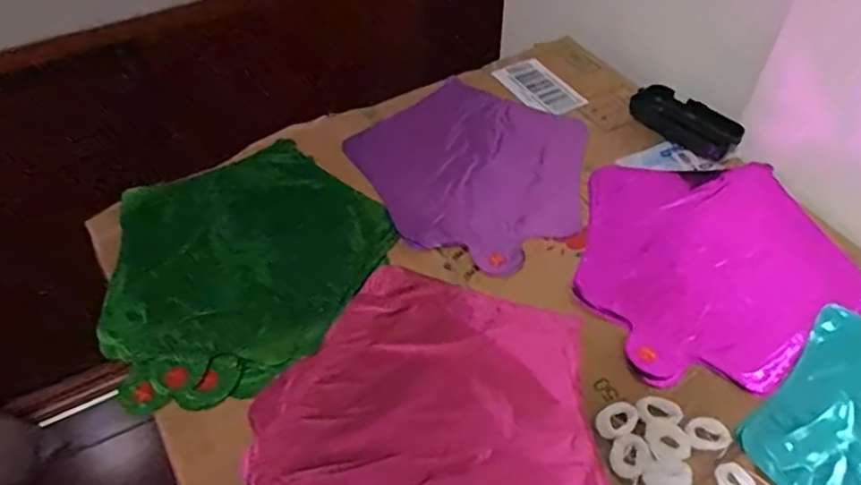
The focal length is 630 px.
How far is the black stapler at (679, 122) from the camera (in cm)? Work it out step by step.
Edge pixels: (633, 94), (736, 148)
True size ≈ 11.7 cm
Size in the image = √((736 - 633)² + (148 - 94)²) = 116 px
Depth = focal length × true size / size in the image = 630 × 11.7 / 116 = 63.5 cm
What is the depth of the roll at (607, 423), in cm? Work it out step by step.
Edge pixels: (595, 418), (639, 418)
True size ≈ 3.0 cm
Size in the image = 639 - 595 = 44 px
Depth = focal length × true size / size in the image = 630 × 3.0 / 44 = 43.0 cm
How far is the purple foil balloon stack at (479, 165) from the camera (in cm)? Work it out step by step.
Edge pixels: (342, 147), (585, 147)
True size ≈ 23.1 cm
Size in the image = 585 - 342 = 243 px
Depth = focal length × true size / size in the image = 630 × 23.1 / 243 = 59.9 cm
